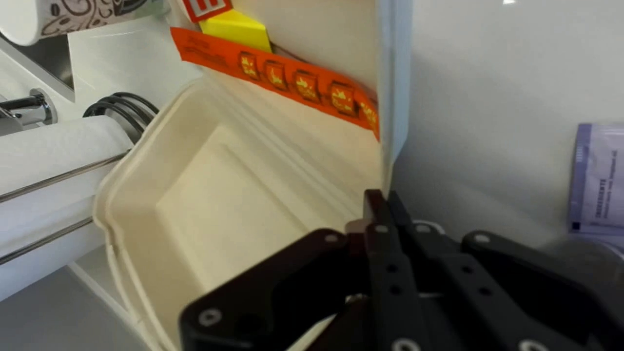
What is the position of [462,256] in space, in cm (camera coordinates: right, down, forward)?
(4.3, 2.3, 10.3)

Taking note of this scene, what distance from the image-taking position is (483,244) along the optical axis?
4.55 inches

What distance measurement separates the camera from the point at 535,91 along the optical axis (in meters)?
0.200

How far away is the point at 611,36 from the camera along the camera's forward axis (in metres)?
0.177

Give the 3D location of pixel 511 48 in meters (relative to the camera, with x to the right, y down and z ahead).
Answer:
(0.110, -0.072, 0.199)

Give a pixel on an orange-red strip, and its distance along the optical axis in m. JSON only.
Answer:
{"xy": [292, 80], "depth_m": 0.232}

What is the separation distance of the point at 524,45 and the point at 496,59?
0.015 m

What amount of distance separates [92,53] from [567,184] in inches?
18.77

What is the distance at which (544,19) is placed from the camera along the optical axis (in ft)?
0.614

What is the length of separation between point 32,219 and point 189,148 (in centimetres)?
13.1

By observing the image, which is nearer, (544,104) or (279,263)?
(279,263)

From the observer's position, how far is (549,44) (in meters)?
0.190

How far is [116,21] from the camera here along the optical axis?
0.906 feet

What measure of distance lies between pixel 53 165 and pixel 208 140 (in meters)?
0.127

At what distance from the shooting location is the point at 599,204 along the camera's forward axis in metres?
0.198

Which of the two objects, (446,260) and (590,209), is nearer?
(446,260)

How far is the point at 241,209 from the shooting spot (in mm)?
308

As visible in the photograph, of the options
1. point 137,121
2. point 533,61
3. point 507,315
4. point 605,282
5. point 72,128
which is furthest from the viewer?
point 137,121
